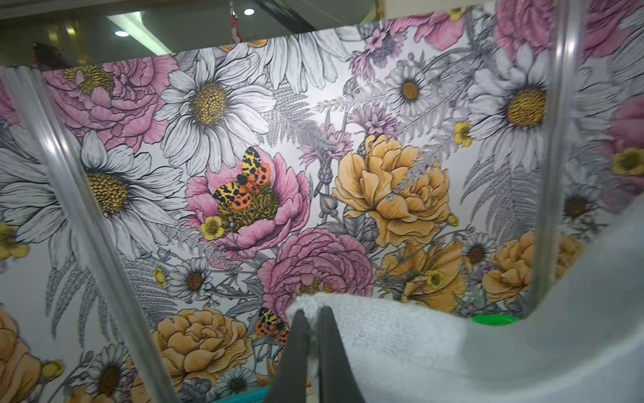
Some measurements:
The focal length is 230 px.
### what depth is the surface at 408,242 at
~0.671m

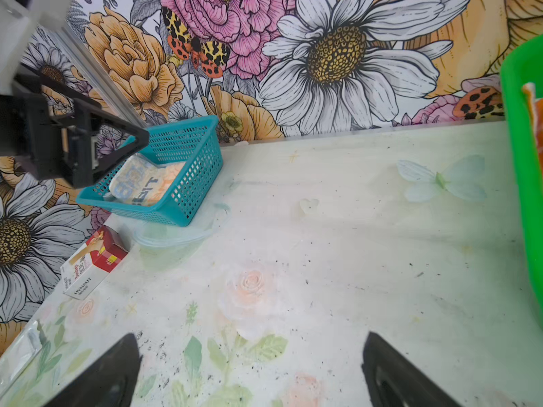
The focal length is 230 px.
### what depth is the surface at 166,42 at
~0.511m

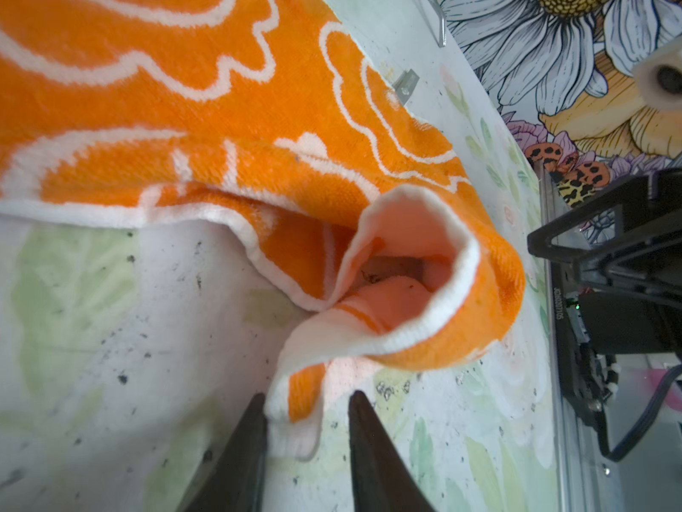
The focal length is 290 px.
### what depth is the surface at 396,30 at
~0.284m

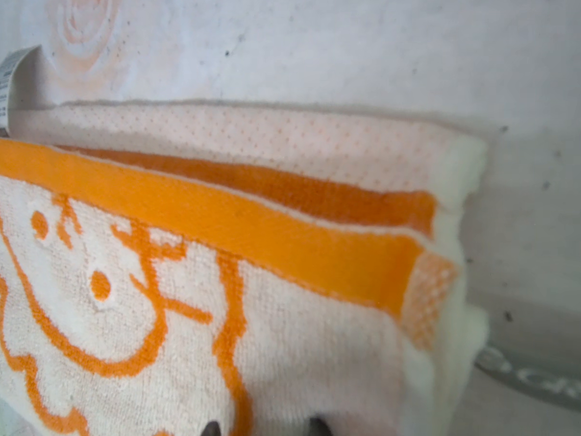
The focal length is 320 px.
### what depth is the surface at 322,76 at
~0.088m

